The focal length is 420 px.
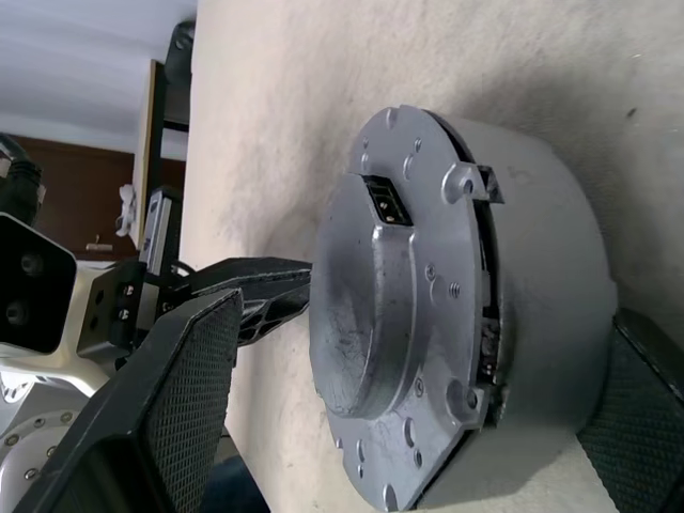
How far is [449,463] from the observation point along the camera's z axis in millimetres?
73

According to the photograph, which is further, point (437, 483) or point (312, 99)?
point (312, 99)

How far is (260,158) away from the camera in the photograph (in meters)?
0.309

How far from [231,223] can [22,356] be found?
229mm

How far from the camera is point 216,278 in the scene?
0.174 m

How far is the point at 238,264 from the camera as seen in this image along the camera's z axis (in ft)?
0.587

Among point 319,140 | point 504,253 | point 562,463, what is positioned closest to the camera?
point 504,253

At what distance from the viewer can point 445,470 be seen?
0.246 feet

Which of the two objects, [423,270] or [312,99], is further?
[312,99]

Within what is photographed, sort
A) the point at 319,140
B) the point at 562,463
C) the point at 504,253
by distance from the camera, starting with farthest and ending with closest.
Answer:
the point at 319,140, the point at 562,463, the point at 504,253

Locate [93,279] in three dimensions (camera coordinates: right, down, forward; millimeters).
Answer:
(-107, 10, 184)

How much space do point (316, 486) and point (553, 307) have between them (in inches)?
6.73

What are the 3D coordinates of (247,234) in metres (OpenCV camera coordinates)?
(-0.071, -0.017, 0.332)

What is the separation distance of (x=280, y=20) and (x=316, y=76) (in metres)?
0.089

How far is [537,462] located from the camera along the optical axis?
80 millimetres

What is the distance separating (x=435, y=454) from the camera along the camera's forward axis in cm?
7.4

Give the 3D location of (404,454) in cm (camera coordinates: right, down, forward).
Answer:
(1.3, 4.0, 8.5)

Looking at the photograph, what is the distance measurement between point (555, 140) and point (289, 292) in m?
0.104

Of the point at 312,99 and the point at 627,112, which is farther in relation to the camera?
the point at 312,99

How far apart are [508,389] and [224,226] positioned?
0.351 metres

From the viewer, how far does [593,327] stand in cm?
7.2

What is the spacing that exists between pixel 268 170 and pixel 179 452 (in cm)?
24.7

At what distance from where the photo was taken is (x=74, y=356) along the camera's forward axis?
17.2 centimetres
